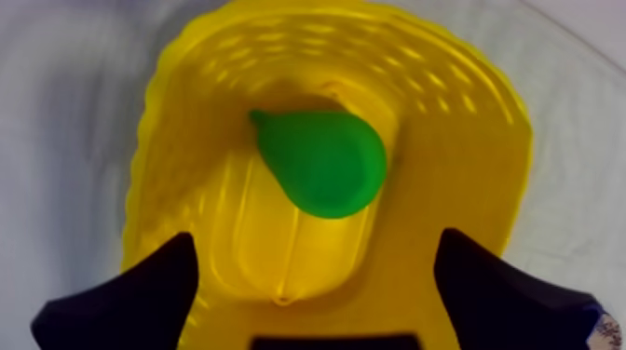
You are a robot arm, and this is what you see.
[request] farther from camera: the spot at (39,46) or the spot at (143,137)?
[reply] The spot at (39,46)
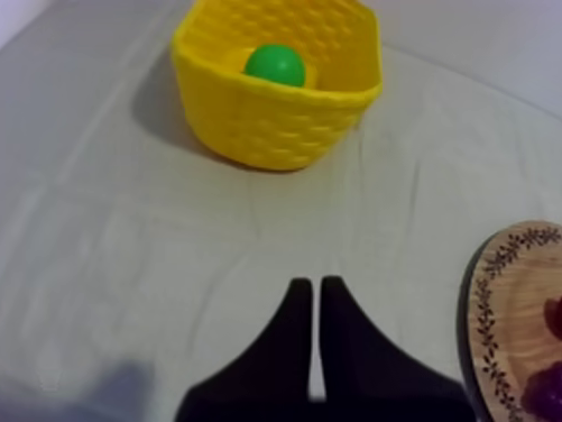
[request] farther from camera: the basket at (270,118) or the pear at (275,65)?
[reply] The pear
